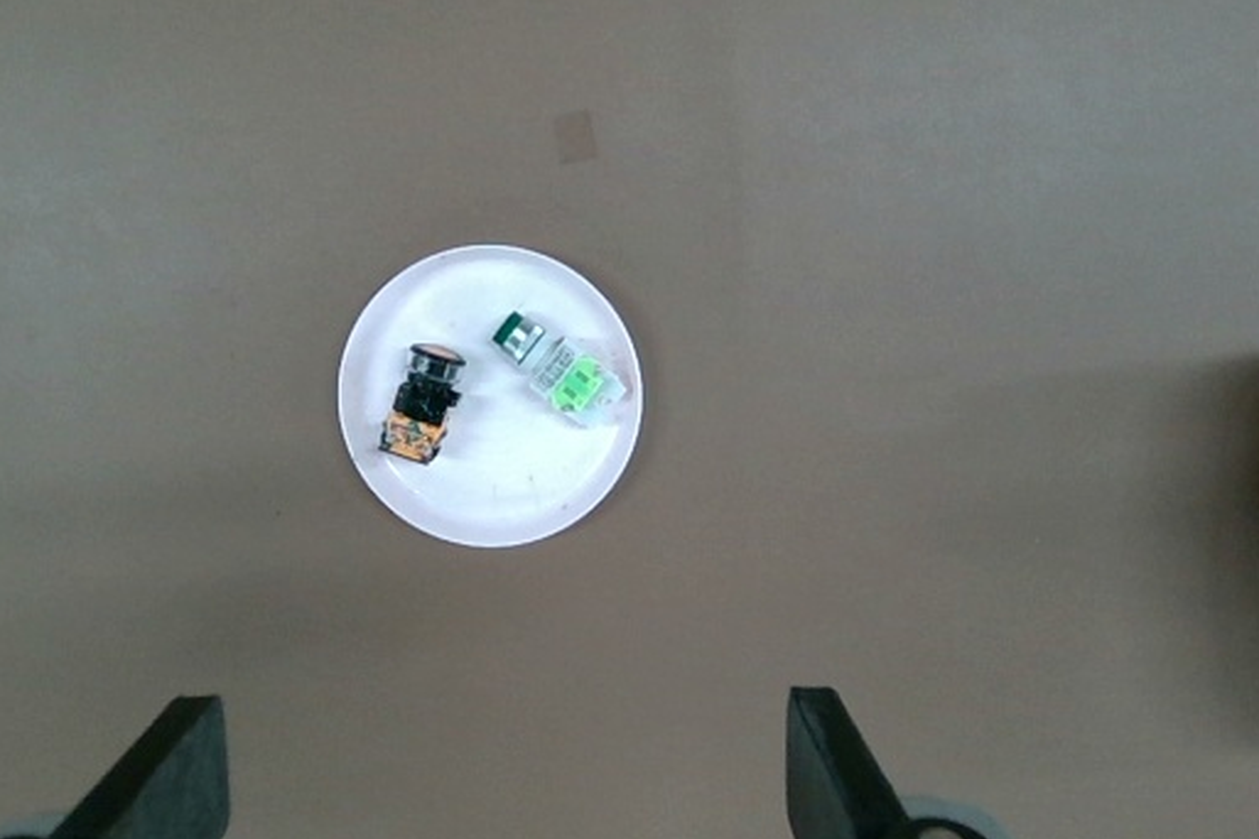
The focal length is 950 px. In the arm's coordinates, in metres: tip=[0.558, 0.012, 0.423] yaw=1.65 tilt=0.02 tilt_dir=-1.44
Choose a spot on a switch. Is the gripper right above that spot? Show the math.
Switch: at (420, 410)
Where the gripper would land: (572, 398)
Offset right in the image ≈ -0.091 m
Offset up in the image ≈ -0.006 m
Image right, in the arm's axes = (cos(yaw), sin(yaw)) = (cos(1.65), sin(1.65)) = (-0.079, 0.997)
Image up, in the arm's axes = (-sin(yaw), cos(yaw)) = (-0.997, -0.079)
Move = offset right × image right + offset up × image up = -0.091 × (-0.079, 0.997) + (-0.006) × (-0.997, -0.079) = (0.013, -0.090) m
Goal = tip + move = (0.558, 0.012) + (0.013, -0.090) = (0.571, -0.078) m
Length of the move = √(0.013² + (-0.090)²) = 0.091 m
Lined up (within 0.02 m)? 0.091 ≥ 0.02, so no
